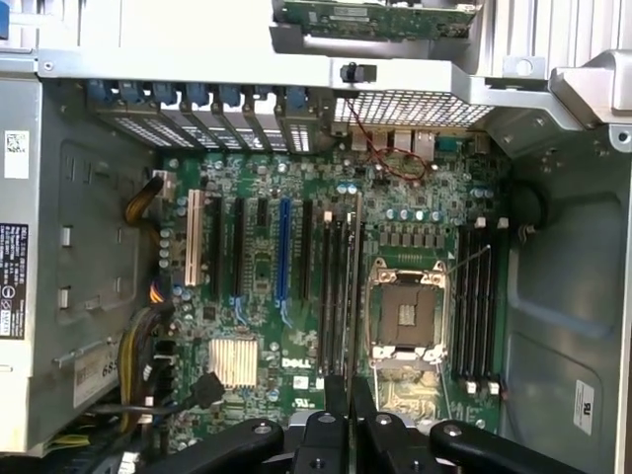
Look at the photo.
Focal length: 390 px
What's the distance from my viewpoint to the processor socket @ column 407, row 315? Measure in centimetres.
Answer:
35.9 centimetres.
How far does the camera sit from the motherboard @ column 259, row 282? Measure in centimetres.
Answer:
36.1 centimetres.
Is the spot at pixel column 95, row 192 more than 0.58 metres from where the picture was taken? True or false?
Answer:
False.
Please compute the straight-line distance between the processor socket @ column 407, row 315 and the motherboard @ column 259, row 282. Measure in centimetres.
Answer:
14.0 centimetres.
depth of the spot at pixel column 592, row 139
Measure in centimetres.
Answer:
23.2 centimetres.
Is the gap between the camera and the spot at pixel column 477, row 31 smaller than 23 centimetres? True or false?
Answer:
False.
